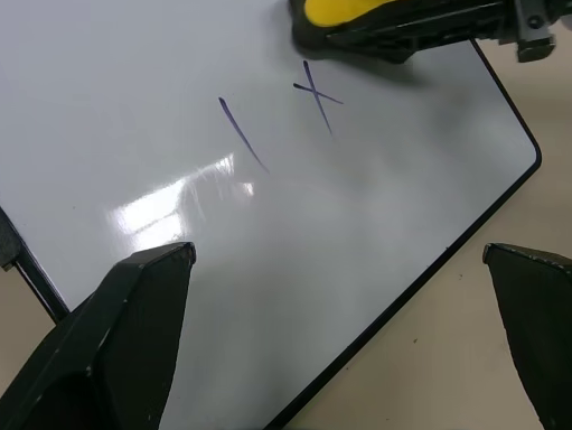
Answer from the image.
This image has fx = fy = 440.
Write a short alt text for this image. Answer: A whiteboard marked with a blue line and an X, seen between two black gripper fingers.
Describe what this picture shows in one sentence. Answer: A glossy whiteboard with a dark blue line and an X drawn on it lies on a tan surface, with a yellow and black object at the top and dark gripper fingers at the lower edges.
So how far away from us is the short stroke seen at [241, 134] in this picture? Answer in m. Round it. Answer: 0.18 m
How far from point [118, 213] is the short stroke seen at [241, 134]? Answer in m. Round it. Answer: 0.06 m
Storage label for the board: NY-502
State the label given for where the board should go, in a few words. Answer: NY-502
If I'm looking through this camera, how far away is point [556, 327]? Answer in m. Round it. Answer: 0.07 m
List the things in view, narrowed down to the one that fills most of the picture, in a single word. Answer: Whiteboard
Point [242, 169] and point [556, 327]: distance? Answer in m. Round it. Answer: 0.13 m
